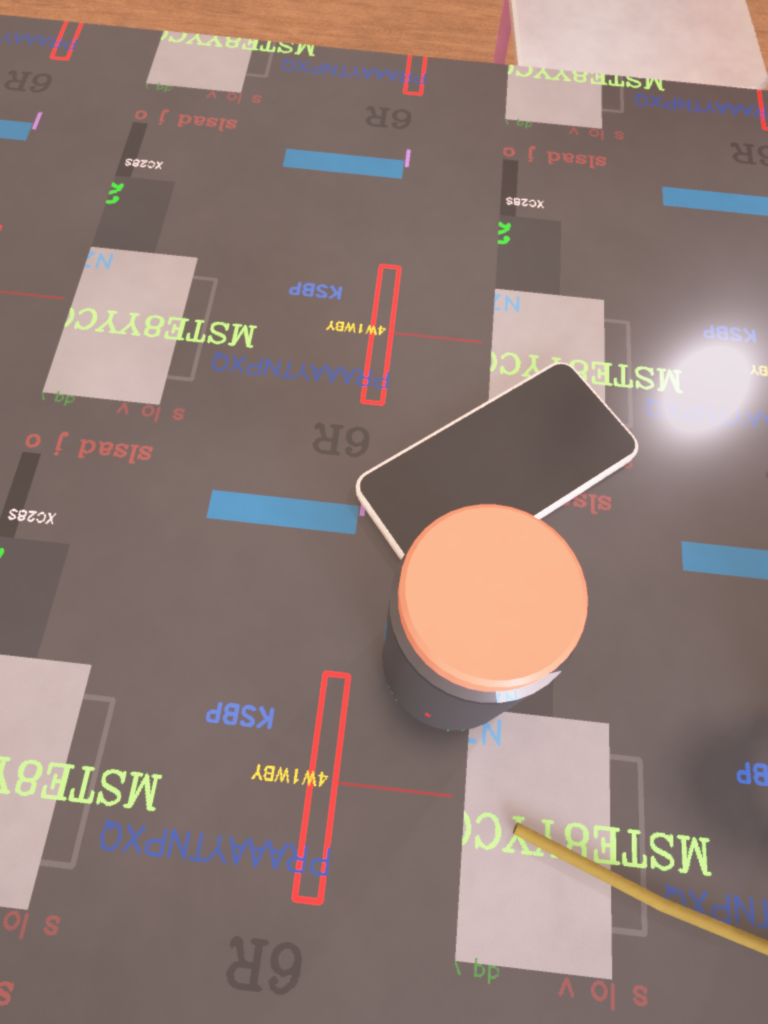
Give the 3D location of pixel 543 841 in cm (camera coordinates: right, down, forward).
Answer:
(7.7, 15.9, 34.3)

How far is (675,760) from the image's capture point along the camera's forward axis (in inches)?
14.33

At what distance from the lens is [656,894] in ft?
1.107

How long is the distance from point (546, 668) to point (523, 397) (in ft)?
0.748

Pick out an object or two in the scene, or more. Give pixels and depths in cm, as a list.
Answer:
- phone (501, 457): 41.7 cm

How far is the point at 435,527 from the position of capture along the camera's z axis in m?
0.262

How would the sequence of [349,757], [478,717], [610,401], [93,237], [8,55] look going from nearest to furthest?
[478,717], [349,757], [610,401], [93,237], [8,55]

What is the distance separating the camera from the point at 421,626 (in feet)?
0.813

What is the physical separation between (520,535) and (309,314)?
0.262 metres

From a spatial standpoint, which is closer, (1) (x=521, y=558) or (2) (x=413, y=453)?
(1) (x=521, y=558)

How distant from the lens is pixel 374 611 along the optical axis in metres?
0.389

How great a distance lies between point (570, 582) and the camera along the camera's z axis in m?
0.255

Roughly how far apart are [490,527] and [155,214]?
14.46 inches

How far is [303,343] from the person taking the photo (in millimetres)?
454

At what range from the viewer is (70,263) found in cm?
47.3

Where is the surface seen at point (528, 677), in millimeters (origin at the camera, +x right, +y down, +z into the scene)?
(49, 56, 243)

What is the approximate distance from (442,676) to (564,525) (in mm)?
185

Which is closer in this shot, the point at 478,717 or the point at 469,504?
the point at 478,717
